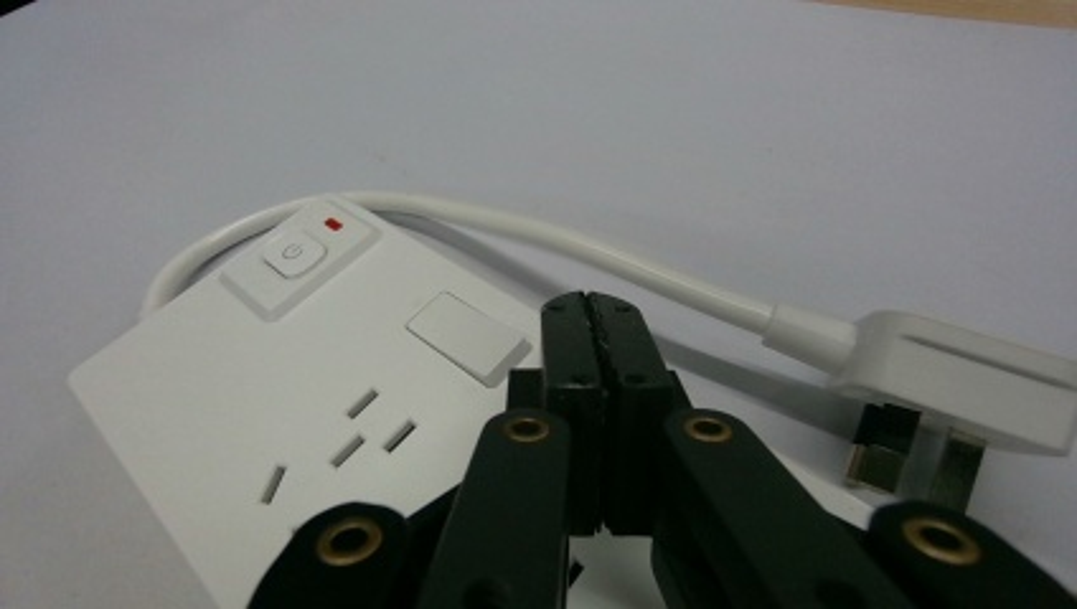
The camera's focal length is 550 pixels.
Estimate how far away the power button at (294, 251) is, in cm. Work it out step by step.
Physical size ≈ 1.3 cm
Endpoints: (276, 270), (310, 236)
Apparent size = √((310 - 276)² + (270 - 236)²) = 48 px
Depth = focal length × physical size / apparent size = 550 × 1.3 / 48 = 14.9 cm
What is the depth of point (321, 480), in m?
0.108
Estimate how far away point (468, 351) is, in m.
0.123
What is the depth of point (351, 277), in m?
0.144
